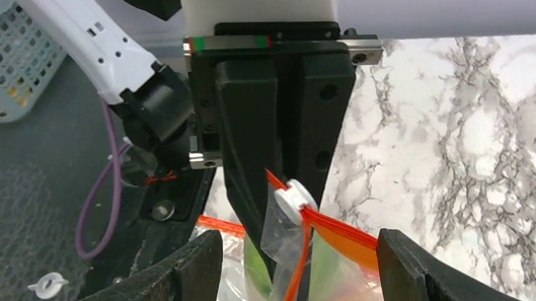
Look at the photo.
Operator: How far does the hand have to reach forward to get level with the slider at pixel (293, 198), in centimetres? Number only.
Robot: 1.4
